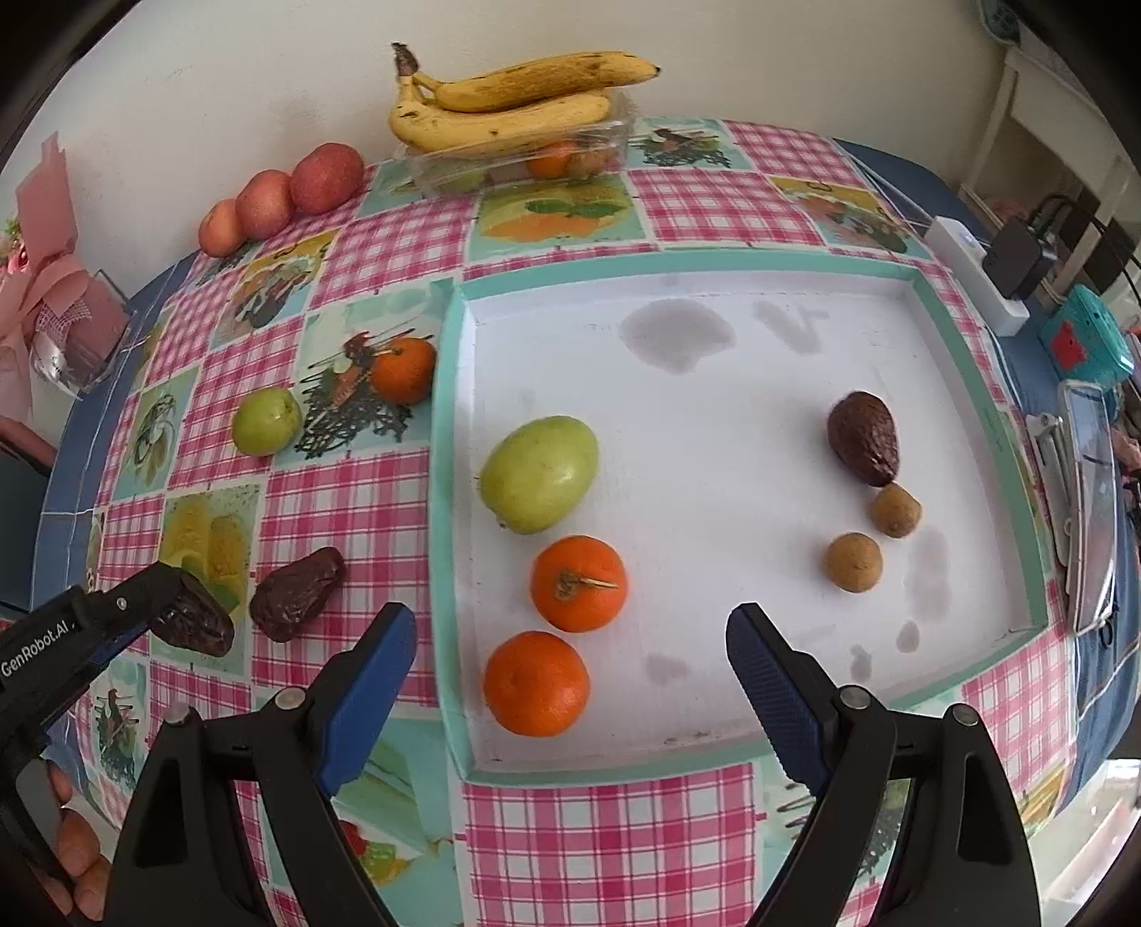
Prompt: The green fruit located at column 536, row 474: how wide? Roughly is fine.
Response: 5 cm

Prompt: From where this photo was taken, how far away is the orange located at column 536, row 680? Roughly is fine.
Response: 13 cm

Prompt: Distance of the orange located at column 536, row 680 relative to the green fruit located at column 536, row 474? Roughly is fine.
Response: 7 cm

